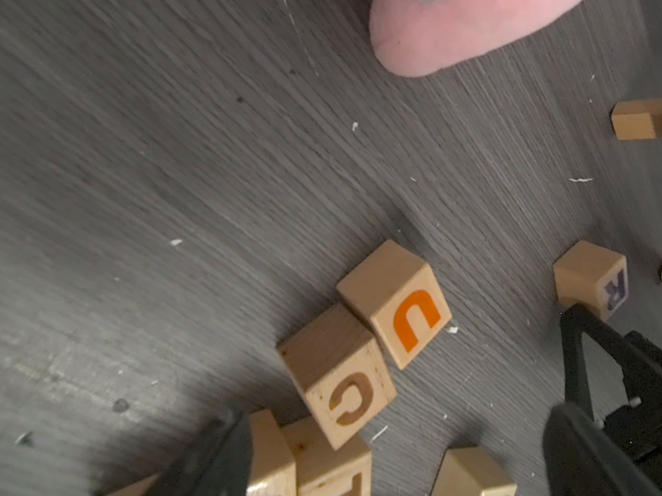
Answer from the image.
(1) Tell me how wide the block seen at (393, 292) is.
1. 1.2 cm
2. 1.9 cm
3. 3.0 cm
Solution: 3. 3.0 cm
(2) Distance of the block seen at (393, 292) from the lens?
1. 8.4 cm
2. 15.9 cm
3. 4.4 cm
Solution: 2. 15.9 cm
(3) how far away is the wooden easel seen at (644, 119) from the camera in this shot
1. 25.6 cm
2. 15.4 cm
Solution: 1. 25.6 cm
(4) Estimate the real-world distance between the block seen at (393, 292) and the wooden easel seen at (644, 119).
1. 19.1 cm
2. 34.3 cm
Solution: 1. 19.1 cm
